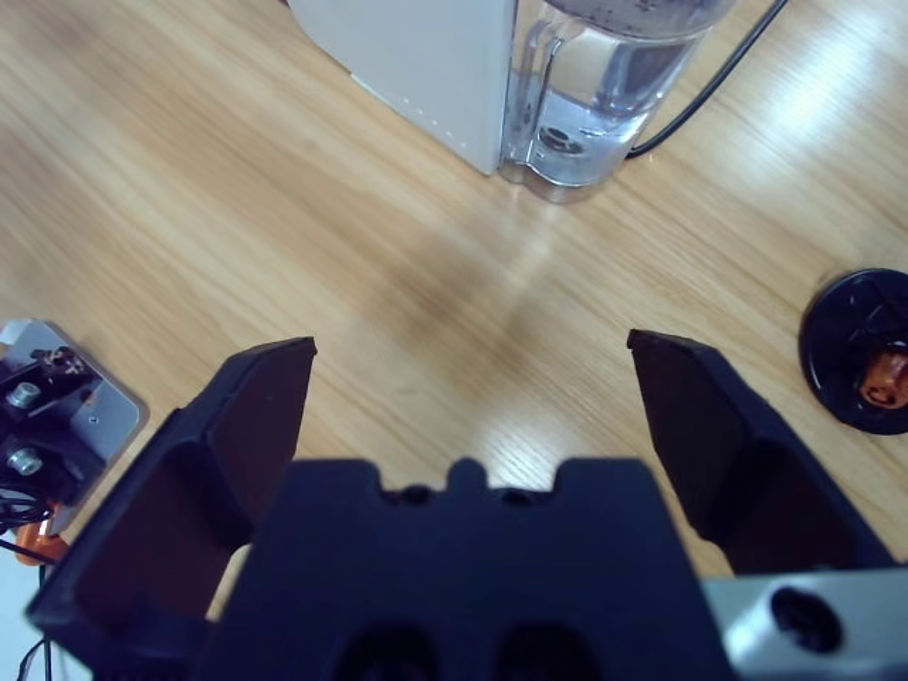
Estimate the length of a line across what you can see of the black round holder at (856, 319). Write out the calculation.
Actual size ~ 10.1 cm
Opposite edges: (854, 273), (854, 426)
Apparent size = 426 - 273 = 153 px
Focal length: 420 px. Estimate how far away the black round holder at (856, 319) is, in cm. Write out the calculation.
Distance = focal length * actual size / apparent size = 420 * 10.1 / 153 = 27.7 cm
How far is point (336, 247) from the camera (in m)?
0.292
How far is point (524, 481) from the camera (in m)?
0.280
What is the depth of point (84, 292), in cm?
29.3
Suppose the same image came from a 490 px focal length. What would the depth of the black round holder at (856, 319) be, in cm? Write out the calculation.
Distance = focal length * actual size / apparent size = 490 * 10.1 / 153 = 32.3 cm
